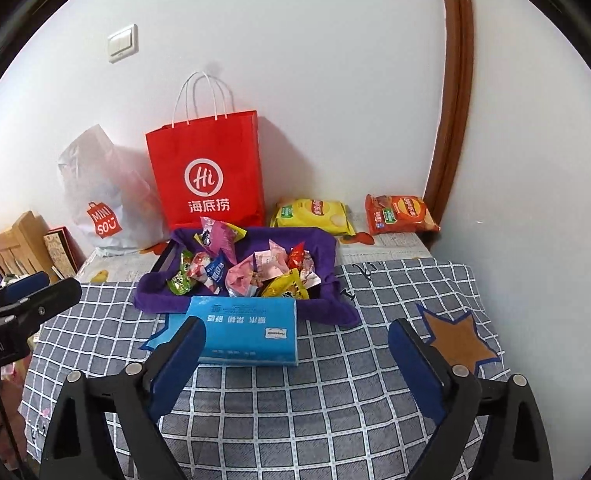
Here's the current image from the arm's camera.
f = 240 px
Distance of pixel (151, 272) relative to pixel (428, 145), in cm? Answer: About 71 centimetres
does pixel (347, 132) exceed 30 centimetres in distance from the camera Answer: Yep
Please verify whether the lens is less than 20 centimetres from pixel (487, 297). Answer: Nope
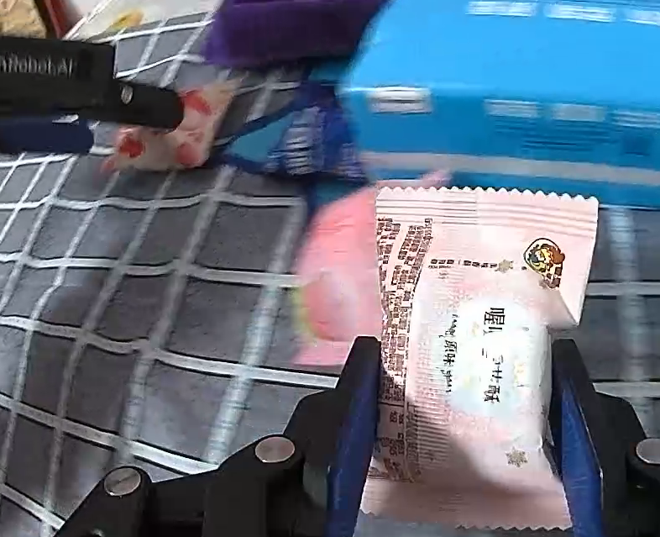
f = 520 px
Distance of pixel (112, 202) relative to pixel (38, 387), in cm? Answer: About 10 centimetres
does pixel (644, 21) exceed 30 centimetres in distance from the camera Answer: Nope
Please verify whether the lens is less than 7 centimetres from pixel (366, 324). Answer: Nope
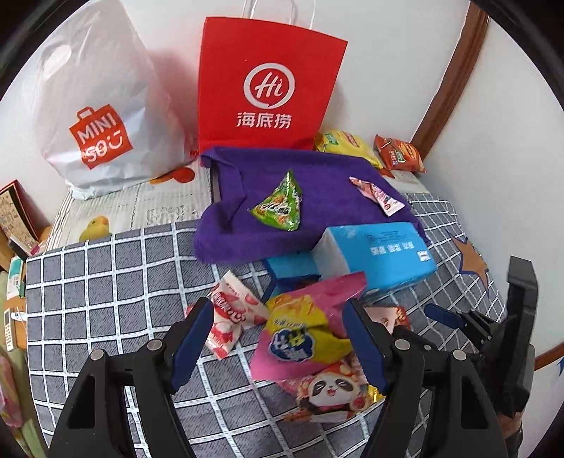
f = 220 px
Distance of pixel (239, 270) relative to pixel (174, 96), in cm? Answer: About 36 centimetres
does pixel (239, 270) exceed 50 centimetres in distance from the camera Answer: Nope
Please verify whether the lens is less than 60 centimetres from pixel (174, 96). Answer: Yep
